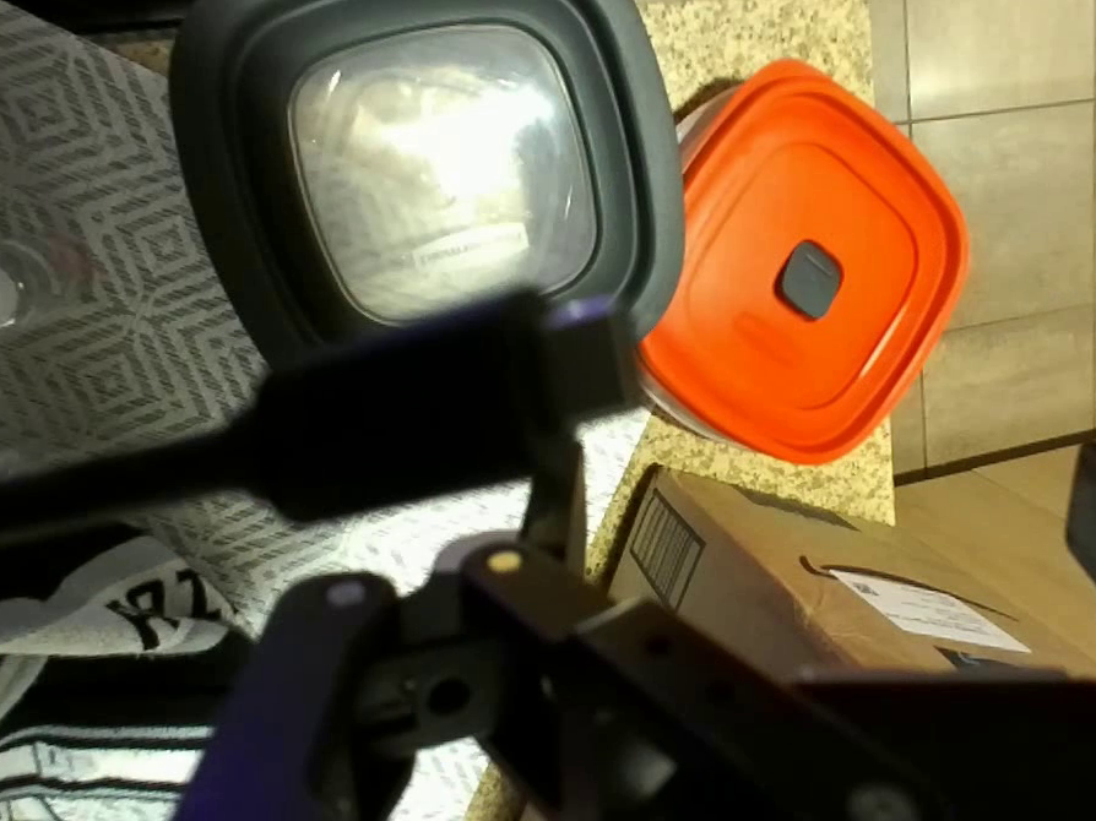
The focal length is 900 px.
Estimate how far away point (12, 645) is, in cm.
33.4
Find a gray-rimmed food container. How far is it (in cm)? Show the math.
Location: (430, 173)
Edges: (181, 159), (671, 124)
Size in pixels = √((671 − 181)² + (159 − 124)²) = 491 px
Actual size ≈ 17.8 cm
Depth = focal length × actual size ÷ size in pixels = 900 × 17.8 ÷ 491 = 32.6 cm
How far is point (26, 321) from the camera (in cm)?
33.3
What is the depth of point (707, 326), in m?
0.41
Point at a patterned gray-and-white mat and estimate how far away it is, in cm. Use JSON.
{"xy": [6, 98], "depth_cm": 37.4}
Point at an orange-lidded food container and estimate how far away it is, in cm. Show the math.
Location: (779, 197)
Edges: (779, 460), (841, 86)
Size in pixels = √((841 − 779)² + (460 − 86)²) = 379 px
Actual size ≈ 17.6 cm
Depth = focal length × actual size ÷ size in pixels = 900 × 17.6 ÷ 379 = 41.8 cm
